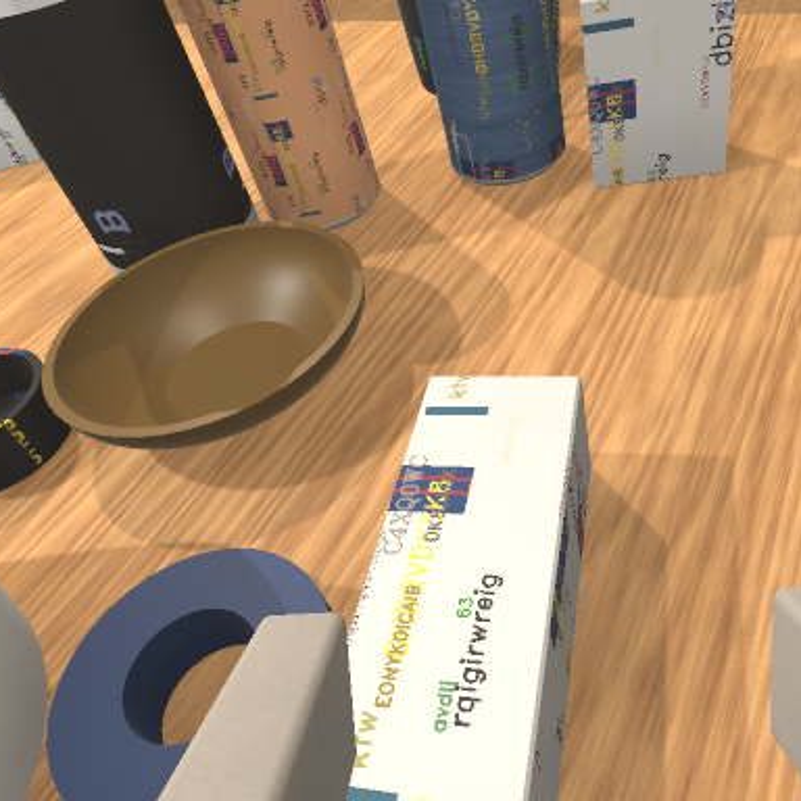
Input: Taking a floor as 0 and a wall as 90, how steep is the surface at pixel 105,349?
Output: 46 degrees
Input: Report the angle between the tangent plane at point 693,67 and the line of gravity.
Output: 0 degrees
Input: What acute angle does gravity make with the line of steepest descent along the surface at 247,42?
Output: 0 degrees
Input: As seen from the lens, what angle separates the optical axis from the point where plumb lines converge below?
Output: 47 degrees
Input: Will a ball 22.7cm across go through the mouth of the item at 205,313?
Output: no
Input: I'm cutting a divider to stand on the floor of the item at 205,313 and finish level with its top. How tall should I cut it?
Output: 2.6cm
